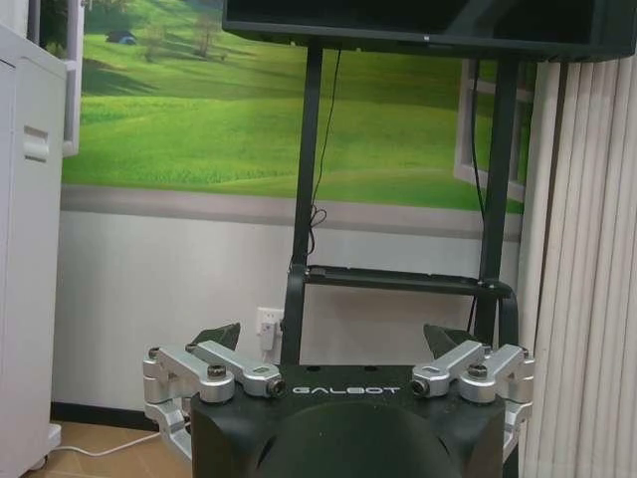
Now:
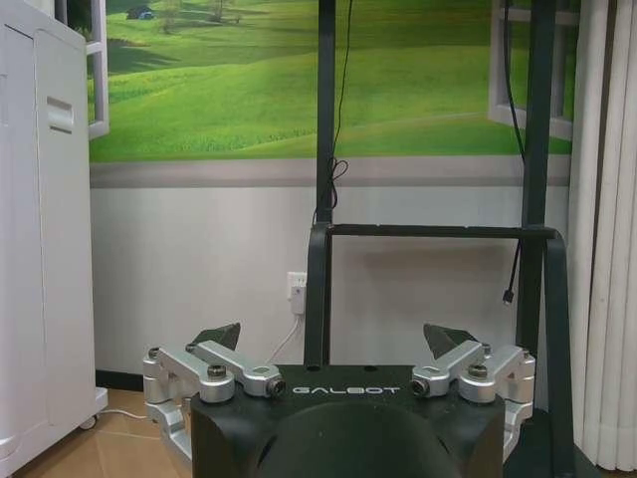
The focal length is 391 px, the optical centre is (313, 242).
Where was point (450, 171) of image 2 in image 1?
[417, 221]
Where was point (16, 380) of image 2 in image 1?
out of view
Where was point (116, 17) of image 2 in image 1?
[95, 38]
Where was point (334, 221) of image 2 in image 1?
[309, 263]
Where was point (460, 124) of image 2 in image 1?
[428, 179]
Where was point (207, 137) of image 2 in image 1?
[184, 169]
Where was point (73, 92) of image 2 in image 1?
[50, 120]
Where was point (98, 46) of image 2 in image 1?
[72, 64]
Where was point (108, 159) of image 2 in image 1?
[75, 181]
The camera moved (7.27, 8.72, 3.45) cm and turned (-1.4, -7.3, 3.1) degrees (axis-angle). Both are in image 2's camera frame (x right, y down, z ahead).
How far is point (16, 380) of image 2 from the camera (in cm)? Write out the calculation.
Match in image 1: out of view, so can't triangulate
Estimated depth ≈ 82.2 cm
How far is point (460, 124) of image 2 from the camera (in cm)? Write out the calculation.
Match in image 1: (428, 179)
Lens distortion: small
Without the rotation = (428, 179) rotated by (1.4, 7.3, -3.1) degrees = (481, 158)
Parallax in y = 158 − 124 = 34 px
Pixels from centre = 158 − 242 = -84 px
Depth = (focal length × move down − pixels from centre × move ahead) / parallax = (391 × 8.72 − (-84) × 3.45) / 34 = (3409.52 − (-289.8)) / 34 = 3699.32 / 34 = 108.8 cm
